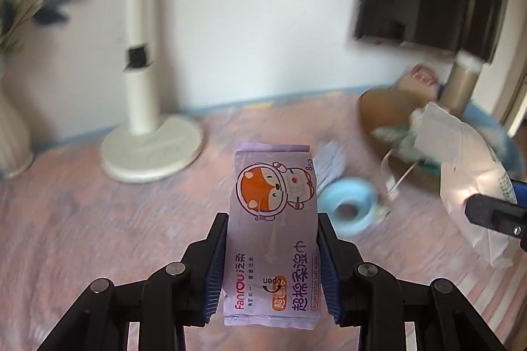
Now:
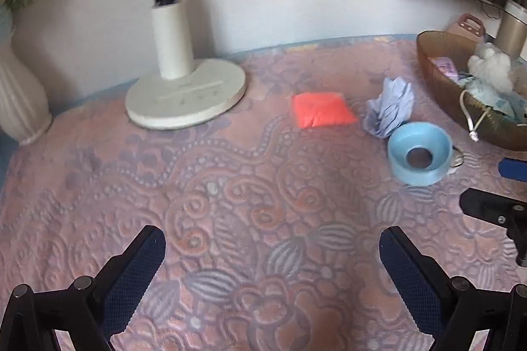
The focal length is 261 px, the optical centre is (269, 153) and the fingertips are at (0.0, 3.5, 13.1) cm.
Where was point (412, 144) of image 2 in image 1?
[340, 200]
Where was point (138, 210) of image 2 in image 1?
[112, 246]
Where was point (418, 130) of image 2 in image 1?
[347, 187]
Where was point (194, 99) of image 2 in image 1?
[159, 155]
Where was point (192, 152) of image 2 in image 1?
[156, 201]
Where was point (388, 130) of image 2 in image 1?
[320, 188]
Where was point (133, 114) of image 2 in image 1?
[108, 163]
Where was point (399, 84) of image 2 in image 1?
[332, 147]
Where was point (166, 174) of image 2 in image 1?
[134, 218]
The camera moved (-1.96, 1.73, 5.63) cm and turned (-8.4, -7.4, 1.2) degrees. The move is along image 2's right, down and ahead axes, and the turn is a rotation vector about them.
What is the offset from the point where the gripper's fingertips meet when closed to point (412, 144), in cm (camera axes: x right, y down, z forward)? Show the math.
Match in image 1: (340, 200)
Lens distortion: too large to triangulate
Depth ≈ 24.2 cm
Right of the camera ≈ 14.9 cm
Down from the camera ≈ -1.0 cm
Offset = (right, down, depth) - fingertips = (14.9, -1.0, 24.2) - (0.0, 3.5, 13.1) = (14.9, -4.5, 11.1) cm
Is that point where the fingertips would close? no
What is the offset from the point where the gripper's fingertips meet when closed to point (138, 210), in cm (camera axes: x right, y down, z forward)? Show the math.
Match in image 1: (112, 246)
Lens distortion: too large to triangulate
Depth ≈ 20.0 cm
Right of the camera ≈ -11.3 cm
Down from the camera ≈ 4.9 cm
Offset = (right, down, depth) - fingertips = (-11.3, 4.9, 20.0) - (0.0, 3.5, 13.1) = (-11.3, 1.4, 6.9) cm
Is that point where the fingertips would close? no
